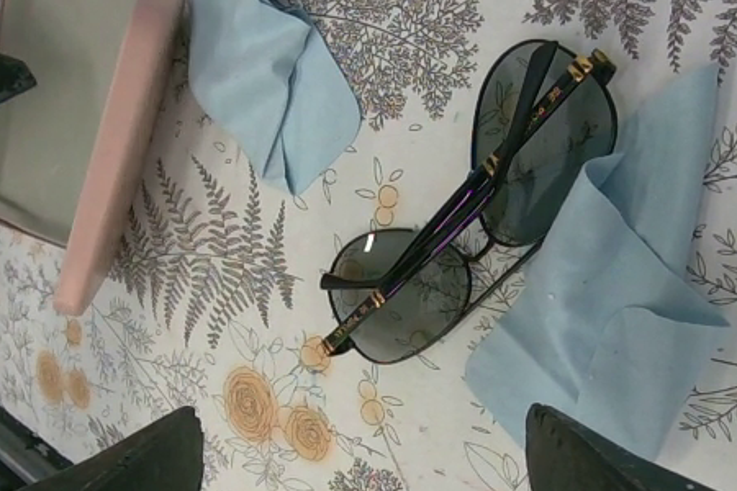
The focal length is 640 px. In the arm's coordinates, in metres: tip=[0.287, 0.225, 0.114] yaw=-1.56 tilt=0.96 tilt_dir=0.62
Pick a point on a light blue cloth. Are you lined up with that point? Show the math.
Light blue cloth: pixel (608, 337)
Spot straight below the gripper: (540, 366)
Error right in the picture ≈ 0.025 m
Error up in the picture ≈ 0.013 m
Picture right, in the arm's axes = (cos(yaw), sin(yaw)) = (cos(-1.56), sin(-1.56)) = (0.011, -1.000)
Picture up, in the arm's axes = (-sin(yaw), cos(yaw)) = (1.000, 0.011)
Move = error right × picture right + error up × picture up = 0.025 × (0.011, -1.000) + 0.013 × (1.000, 0.011) = (0.013, -0.025) m
New position = tip + move = (0.287, 0.225) + (0.013, -0.025) = (0.300, 0.200) m
Distance to move = √(0.013² + (-0.025)²) = 0.028 m
Lined up (within 0.02 m)? 0.028 ≥ 0.02, so no
